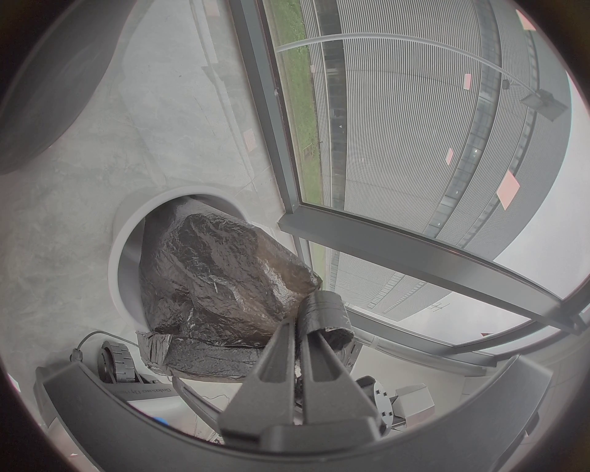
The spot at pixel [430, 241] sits 550 mm from the camera.
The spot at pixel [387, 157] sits 444 mm from the camera.
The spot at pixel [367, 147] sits 456 mm from the camera.
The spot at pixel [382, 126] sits 378 mm from the camera.
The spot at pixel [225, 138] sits 393 mm from the camera.
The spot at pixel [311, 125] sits 489 mm from the camera.
